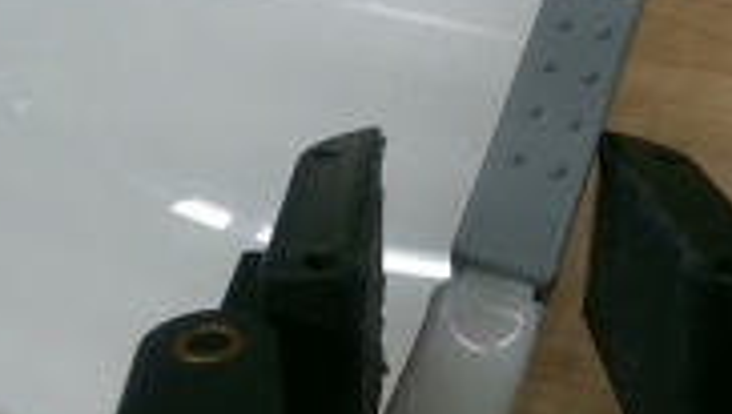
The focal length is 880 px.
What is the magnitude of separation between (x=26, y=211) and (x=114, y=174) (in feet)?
0.07

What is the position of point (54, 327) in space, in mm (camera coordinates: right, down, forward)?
(-67, 26, 193)

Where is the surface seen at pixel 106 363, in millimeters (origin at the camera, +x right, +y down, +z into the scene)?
(-54, 33, 187)

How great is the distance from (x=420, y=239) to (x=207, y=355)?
11.2 centimetres

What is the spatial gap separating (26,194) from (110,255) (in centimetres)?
3.0

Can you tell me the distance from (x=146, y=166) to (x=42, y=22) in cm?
6.1

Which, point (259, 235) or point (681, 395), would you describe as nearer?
point (681, 395)

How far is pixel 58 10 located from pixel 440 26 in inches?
4.13

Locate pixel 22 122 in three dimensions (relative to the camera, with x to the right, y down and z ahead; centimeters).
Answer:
(-8.6, -2.1, 22.0)

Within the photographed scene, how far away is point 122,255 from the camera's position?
0.646 ft

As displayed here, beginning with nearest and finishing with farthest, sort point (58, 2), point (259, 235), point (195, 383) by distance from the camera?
point (195, 383)
point (259, 235)
point (58, 2)

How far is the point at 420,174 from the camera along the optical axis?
188 millimetres

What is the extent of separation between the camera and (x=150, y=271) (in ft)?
0.64

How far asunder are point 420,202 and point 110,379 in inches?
2.91

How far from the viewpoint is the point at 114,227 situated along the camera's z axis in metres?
0.20

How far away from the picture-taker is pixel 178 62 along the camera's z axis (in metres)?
0.22

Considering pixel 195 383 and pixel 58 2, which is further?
pixel 58 2

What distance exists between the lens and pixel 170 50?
8.67 inches

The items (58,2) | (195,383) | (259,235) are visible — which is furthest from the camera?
(58,2)

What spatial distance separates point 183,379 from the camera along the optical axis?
2.67 inches

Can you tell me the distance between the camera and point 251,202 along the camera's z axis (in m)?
0.20

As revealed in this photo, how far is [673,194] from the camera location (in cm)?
8.5
